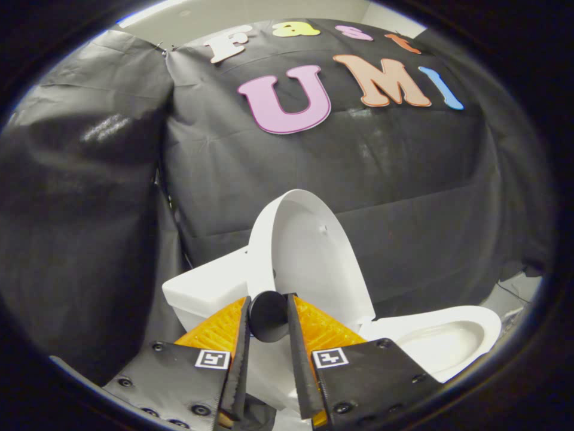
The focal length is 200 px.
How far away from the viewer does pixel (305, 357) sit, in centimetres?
About 6.4 centimetres from the camera.
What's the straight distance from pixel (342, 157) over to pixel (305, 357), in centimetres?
The distance is about 60.3 centimetres.
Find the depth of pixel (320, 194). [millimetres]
Approximately 594 millimetres.
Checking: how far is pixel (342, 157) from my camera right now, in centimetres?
I'd say 57.1 centimetres.
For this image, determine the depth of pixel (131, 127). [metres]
Around 0.404 metres.
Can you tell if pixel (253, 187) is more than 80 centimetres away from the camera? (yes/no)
No
